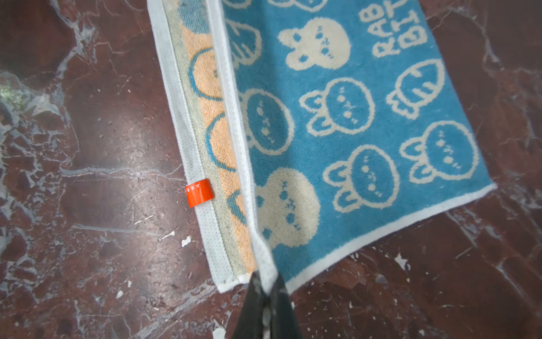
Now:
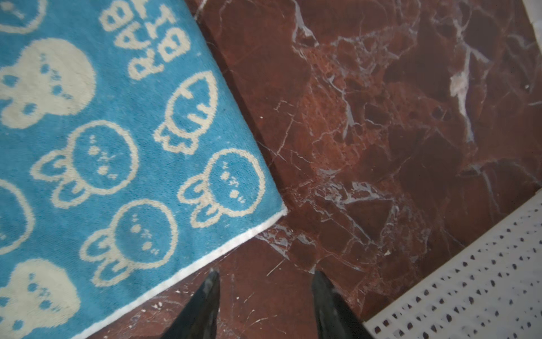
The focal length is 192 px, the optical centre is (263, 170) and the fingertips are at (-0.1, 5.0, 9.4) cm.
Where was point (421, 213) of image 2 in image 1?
out of view
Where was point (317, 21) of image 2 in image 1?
[502, 52]
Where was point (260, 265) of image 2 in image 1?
[450, 245]
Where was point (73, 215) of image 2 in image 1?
[320, 143]
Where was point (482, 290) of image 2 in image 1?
out of view
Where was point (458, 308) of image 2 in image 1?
out of view
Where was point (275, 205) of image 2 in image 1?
[487, 177]
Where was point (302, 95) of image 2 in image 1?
[491, 104]
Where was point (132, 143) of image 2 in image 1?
[371, 100]
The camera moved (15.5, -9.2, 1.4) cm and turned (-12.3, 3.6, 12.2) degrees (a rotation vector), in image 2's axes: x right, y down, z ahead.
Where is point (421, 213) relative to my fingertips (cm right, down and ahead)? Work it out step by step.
Match in image 1: out of view, so can't triangulate
Depth by eye ~ 18.4 cm
Right of the camera ~ 15.2 cm
Down from the camera ~ 3.9 cm
From the fingertips = (right, down, depth) - fingertips = (15.2, 3.9, 18.4) - (-0.1, 5.0, 9.4) = (15.3, -1.1, 9.0) cm
If I closed now, would that point be between the fingertips? no
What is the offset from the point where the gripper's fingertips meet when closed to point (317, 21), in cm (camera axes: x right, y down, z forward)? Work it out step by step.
Match in image 1: (502, 52)
Lens distortion: small
Corrected for the turn = (502, 52) rotated by (12.3, -3.6, -12.2) degrees = (480, -59)
Disparity in x = 480 - 317 = 163 px
Pixels from centre = 480 - 263 = 217 px
Depth = (focal length * move right - pixels from centre * move ahead) / disparity = (192 * 15.5 - 217 * 1.4) / 163 = (2976 - 303.8) / 163 = 2672.2 / 163 = 16.4 cm
Right of the camera ~ 4.6 cm
Down from the camera ~ -12.0 cm
From the fingertips = (right, down, depth) - fingertips = (4.6, -12.0, 16.4) - (-0.1, 5.0, 9.4) = (4.7, -17.0, 7.0) cm
If I closed now, would that point be between the fingertips? no
